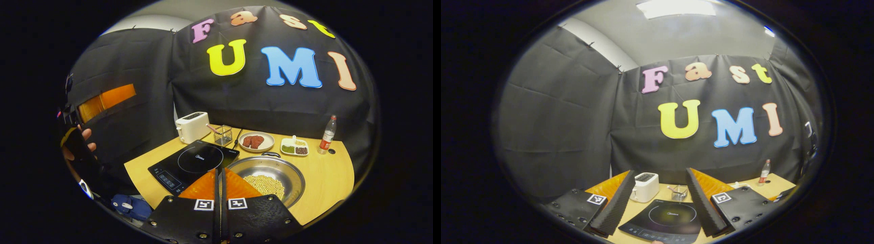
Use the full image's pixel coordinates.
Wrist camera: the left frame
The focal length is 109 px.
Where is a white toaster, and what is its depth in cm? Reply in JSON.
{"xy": [193, 126], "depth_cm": 61.7}
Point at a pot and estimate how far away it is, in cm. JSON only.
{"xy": [290, 176], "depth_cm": 27.1}
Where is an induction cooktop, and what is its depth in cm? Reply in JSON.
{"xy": [193, 162], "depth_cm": 39.1}
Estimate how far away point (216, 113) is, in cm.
86.2
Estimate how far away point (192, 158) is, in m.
0.417
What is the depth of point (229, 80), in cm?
70.5
